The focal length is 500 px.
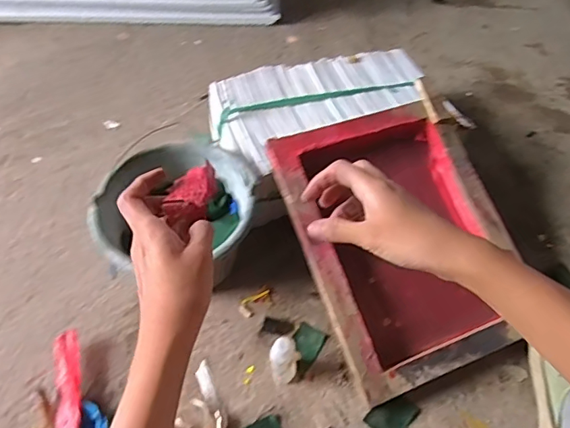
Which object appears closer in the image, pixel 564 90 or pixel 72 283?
pixel 72 283

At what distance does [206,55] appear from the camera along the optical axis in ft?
4.132

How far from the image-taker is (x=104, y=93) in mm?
1182

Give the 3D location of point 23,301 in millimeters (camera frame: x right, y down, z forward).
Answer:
(-417, 138, 833)

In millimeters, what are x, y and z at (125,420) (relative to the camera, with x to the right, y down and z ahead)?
(-89, 116, 295)

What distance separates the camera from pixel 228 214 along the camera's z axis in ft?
2.770

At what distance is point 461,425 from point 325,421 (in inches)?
7.40

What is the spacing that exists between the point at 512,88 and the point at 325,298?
789 mm

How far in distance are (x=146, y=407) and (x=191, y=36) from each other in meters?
1.175

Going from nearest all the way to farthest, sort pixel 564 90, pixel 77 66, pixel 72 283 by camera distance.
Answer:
pixel 72 283 < pixel 564 90 < pixel 77 66

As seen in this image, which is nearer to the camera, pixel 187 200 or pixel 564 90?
pixel 187 200

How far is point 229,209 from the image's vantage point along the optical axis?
2.781ft

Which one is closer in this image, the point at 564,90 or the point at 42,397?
the point at 42,397

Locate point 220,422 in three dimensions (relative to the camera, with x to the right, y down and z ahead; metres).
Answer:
(-0.087, 0.283, 0.706)

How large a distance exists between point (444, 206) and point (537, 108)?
1.518 feet

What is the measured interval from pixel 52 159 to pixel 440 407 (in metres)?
0.855

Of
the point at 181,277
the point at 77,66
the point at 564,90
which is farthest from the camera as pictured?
the point at 77,66

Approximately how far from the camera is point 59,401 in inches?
28.61

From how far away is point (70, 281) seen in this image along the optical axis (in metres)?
0.875

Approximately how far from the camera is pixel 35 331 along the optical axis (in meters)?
0.804

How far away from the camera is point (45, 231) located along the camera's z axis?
926mm

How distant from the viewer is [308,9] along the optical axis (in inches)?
54.03

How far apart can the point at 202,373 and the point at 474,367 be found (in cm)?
39.9
